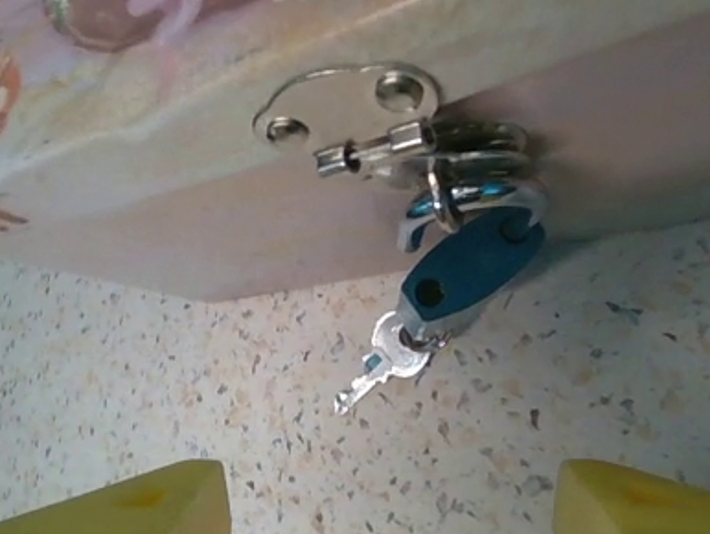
<question>The small metal plate at pixel (330, 107), left or right of the fingertips, and how much, in cm? Digits only. Positive means right.</question>
<answer>-0.7</answer>
<question>Is the gap between the fingertips and the small silver key at pixel (390, 359) smaller than 2.8 centimetres? Answer yes or no.</question>
<answer>no</answer>
<question>How far ahead of the fingertips, along the gripper's axis, is the small metal plate at pixel (330, 107), in cm? Digits only.</question>
<answer>1.0</answer>
